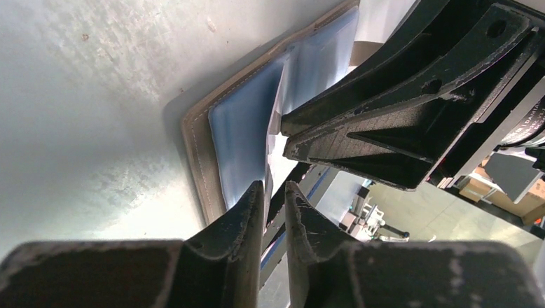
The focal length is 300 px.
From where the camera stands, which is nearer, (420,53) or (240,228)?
(240,228)

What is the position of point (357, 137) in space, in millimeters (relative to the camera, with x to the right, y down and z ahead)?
(46, -9, 163)

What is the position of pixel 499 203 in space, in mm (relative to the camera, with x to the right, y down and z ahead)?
(2835, 618, 3691)

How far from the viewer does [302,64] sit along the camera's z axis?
17.3 centimetres

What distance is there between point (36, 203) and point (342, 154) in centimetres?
13.8

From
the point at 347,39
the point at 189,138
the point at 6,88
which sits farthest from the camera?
the point at 347,39

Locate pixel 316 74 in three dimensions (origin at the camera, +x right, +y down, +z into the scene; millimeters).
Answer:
(28, -51, 191)

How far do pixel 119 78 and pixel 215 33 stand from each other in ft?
0.138

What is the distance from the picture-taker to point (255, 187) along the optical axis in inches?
5.09

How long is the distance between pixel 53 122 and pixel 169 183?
60 millimetres

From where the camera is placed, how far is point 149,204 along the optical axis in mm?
133

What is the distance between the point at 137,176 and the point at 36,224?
3.5 centimetres

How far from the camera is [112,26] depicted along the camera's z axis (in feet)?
0.275

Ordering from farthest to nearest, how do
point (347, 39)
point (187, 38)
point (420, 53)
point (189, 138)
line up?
point (347, 39)
point (420, 53)
point (189, 138)
point (187, 38)

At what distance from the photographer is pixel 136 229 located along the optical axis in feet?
0.437

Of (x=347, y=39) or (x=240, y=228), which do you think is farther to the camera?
(x=347, y=39)

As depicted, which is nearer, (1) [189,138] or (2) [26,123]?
(2) [26,123]

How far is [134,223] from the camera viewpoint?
0.428 feet

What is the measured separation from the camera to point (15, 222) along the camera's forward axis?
8.8 centimetres

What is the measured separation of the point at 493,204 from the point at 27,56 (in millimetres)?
4701

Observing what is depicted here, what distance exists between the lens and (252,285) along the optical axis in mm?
85

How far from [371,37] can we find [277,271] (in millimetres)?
310

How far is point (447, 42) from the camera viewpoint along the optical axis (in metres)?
0.162
